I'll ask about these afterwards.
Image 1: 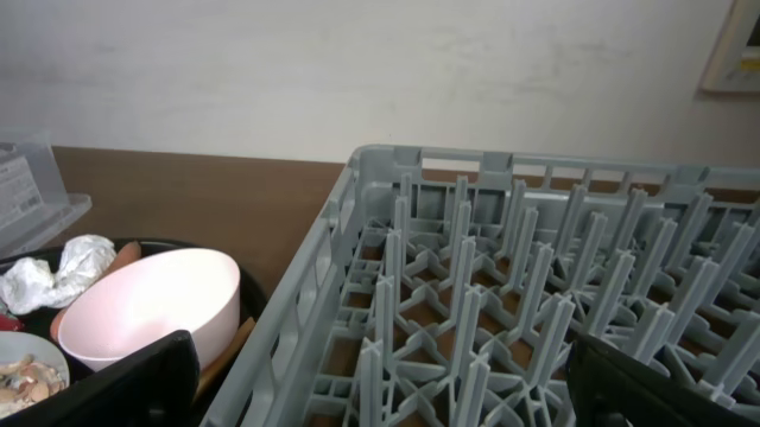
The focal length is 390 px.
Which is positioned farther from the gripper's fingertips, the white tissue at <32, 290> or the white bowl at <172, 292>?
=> white tissue
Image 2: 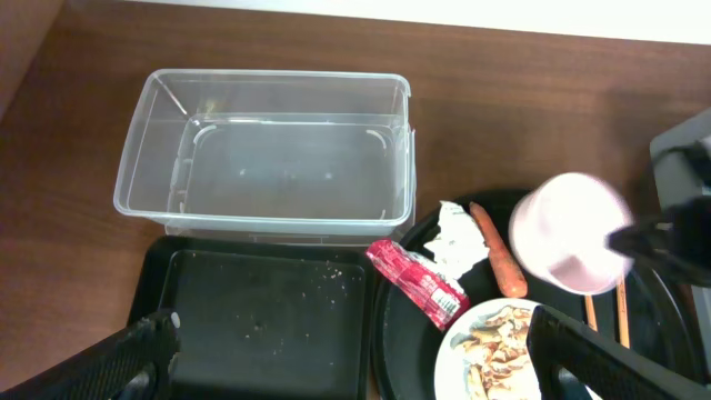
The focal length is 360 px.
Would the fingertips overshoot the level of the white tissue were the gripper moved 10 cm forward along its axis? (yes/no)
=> No
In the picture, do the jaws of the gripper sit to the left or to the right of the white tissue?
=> left
